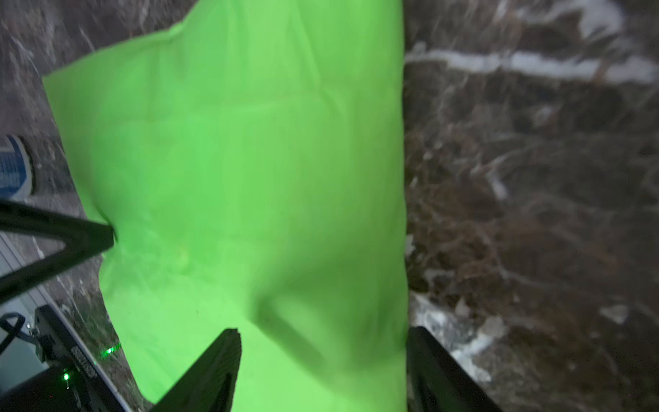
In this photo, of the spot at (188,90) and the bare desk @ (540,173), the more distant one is the spot at (188,90).
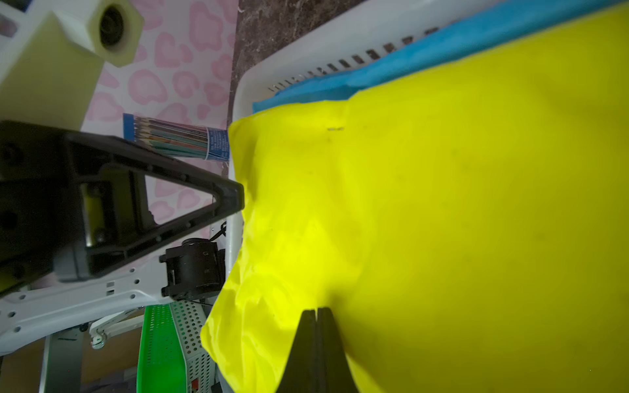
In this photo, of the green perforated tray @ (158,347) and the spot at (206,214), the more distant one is the green perforated tray @ (158,347).
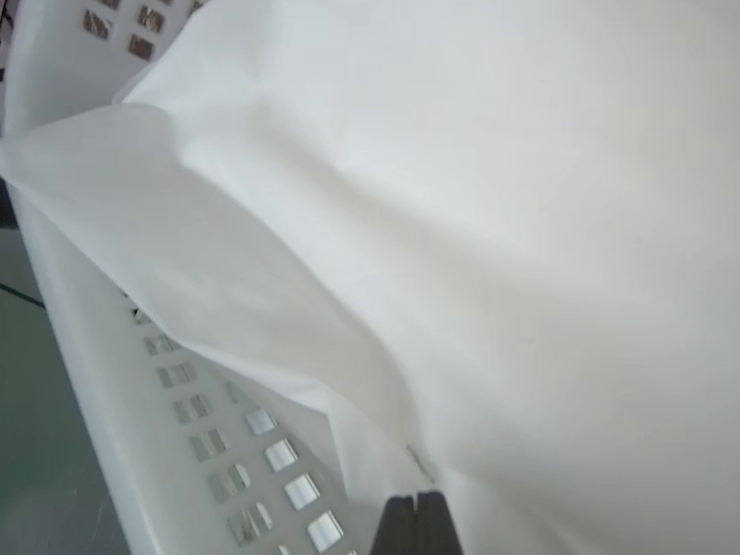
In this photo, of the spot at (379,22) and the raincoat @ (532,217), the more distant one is the spot at (379,22).
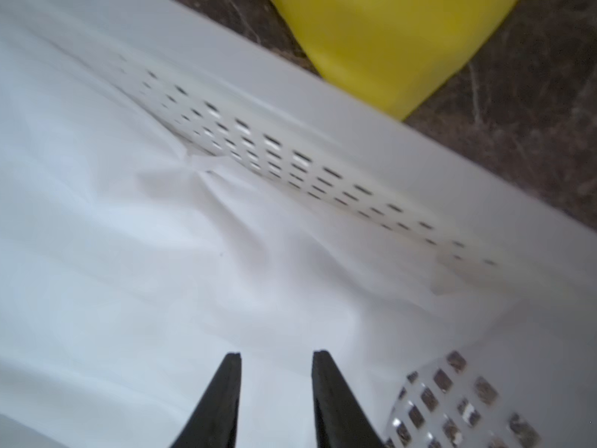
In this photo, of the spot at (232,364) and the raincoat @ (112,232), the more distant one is the raincoat @ (112,232).
